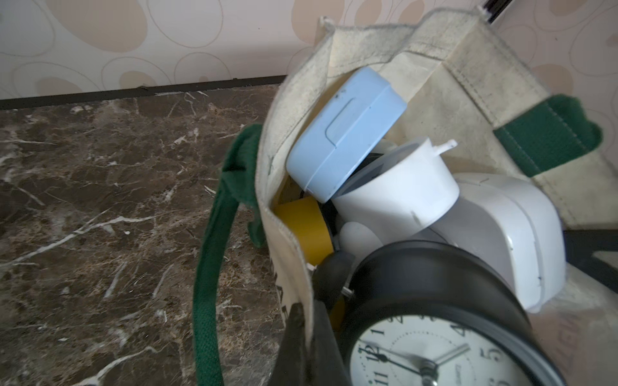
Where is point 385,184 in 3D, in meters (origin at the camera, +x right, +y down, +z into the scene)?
(0.047, -0.004, 0.128)

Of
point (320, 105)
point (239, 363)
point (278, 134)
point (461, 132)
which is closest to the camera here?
point (278, 134)

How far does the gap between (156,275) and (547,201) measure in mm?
391

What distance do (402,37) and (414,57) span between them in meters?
0.02

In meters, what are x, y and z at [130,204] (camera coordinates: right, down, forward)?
(-0.252, 0.015, 0.309)

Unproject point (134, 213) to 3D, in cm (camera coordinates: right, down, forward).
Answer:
(-24.4, 2.7, 30.6)

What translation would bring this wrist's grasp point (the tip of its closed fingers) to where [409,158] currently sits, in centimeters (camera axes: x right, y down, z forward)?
(6.1, -7.0, 3.3)

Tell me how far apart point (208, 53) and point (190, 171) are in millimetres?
213

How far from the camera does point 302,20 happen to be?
1.317 ft

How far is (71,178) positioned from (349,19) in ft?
1.75

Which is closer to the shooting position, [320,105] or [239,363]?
[320,105]

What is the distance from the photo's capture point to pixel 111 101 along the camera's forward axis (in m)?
0.35

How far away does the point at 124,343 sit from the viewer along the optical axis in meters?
0.26

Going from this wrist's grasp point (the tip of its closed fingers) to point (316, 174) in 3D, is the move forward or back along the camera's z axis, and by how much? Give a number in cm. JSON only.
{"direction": "forward", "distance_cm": 3.2}

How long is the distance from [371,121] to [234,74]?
0.42 meters

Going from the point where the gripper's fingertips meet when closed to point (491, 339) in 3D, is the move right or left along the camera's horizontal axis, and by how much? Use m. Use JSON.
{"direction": "right", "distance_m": 0.064}

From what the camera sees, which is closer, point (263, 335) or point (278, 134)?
point (278, 134)

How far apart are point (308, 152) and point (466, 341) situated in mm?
103

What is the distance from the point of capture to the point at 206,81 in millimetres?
433

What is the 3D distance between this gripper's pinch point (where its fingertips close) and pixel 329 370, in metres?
0.04

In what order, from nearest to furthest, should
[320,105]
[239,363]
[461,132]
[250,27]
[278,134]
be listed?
1. [278,134]
2. [320,105]
3. [461,132]
4. [239,363]
5. [250,27]

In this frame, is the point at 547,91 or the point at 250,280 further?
the point at 250,280

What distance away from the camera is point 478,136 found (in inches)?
6.45

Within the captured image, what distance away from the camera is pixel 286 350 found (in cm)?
6.7

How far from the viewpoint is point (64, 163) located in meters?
0.31

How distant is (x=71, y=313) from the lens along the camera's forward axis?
0.26m

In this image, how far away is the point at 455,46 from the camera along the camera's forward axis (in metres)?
0.15
